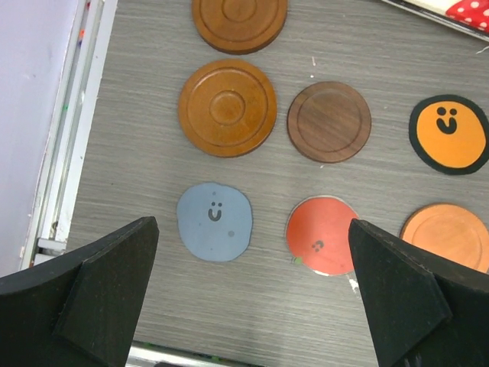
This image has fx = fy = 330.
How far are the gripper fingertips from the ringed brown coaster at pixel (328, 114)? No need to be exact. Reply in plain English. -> Close to 239 millimetres.
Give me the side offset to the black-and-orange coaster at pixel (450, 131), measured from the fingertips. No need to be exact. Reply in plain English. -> Something like 208 millimetres to the right.
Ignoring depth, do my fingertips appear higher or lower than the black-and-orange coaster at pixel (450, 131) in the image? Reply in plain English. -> The fingertips are lower in the image.
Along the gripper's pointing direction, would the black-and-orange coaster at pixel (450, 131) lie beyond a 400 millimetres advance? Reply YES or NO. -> NO.
